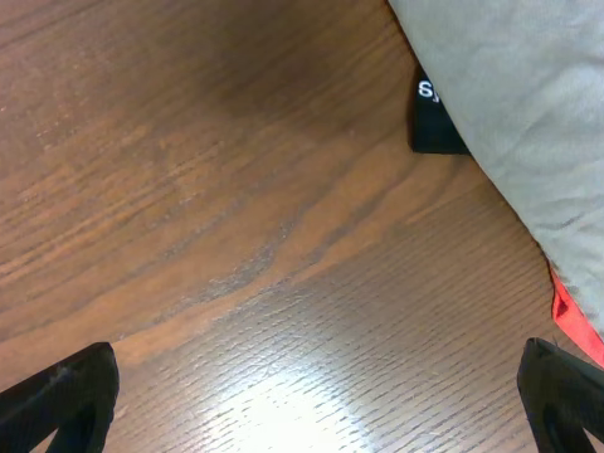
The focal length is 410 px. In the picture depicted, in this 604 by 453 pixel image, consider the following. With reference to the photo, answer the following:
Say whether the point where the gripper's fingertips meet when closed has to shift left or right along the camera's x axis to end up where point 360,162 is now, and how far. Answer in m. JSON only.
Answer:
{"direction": "right", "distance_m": 0.030}

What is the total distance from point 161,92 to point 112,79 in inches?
1.11

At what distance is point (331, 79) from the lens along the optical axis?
22.9 centimetres

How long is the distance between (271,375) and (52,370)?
0.165m

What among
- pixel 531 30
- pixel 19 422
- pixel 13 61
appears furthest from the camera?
pixel 13 61

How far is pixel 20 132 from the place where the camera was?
0.752 feet

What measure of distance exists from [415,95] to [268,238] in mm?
114

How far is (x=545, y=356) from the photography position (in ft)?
0.274

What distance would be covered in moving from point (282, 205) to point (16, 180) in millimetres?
148

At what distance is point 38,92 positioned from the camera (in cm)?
22.9

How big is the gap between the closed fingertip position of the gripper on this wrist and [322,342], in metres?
0.141

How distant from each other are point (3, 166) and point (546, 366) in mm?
269

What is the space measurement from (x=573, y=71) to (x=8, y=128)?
305 mm

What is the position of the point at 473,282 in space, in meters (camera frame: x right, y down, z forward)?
(0.099, 0.032, 0.231)

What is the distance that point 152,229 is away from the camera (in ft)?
0.756

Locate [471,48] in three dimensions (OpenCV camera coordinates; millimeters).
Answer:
(90, -95, 213)

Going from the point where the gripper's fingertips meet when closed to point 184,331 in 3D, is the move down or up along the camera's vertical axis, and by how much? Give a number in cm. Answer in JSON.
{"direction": "down", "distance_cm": 2.5}

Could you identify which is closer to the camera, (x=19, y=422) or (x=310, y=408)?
(x=19, y=422)

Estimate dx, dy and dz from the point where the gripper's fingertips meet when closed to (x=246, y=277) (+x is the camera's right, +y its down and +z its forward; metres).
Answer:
(-0.034, -0.006, 0.136)

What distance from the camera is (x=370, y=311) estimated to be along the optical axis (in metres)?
0.231

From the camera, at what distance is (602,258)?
0.697 ft

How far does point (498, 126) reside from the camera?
21.3 centimetres

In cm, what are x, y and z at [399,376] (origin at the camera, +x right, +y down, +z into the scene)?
(5.6, 8.6, 23.2)

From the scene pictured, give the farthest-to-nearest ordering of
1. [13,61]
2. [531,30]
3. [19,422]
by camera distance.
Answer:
1. [13,61]
2. [531,30]
3. [19,422]

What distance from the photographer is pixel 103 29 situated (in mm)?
228

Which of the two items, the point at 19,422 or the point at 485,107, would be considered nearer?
the point at 19,422

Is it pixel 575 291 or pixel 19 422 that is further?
pixel 575 291
